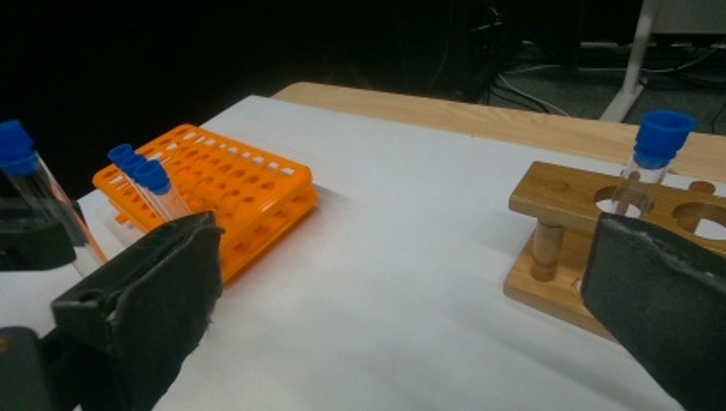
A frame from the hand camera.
> What's the depth of point x=238, y=393 in this frame, in cm? Digits only.
23.1
> What's the depth of point x=31, y=166 in this frame, in cm? Digits only.
15.9
> What's the depth of point x=346, y=216 in this frame, in cm? Digits only.
33.6
> What's the depth of point x=79, y=72 in this frame, in cm? Digits only.
83.8
